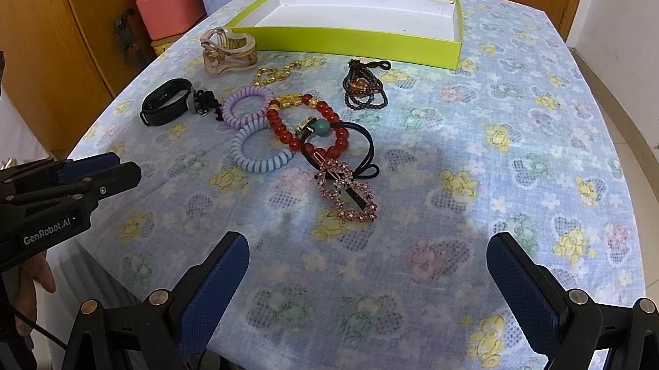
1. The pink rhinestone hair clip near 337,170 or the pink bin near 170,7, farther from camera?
The pink bin
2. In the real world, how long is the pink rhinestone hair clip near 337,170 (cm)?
Around 5.0 cm
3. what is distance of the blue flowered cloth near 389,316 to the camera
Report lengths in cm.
Around 13.8 cm
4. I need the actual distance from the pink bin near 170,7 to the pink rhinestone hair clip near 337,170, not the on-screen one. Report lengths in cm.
Around 93.7 cm
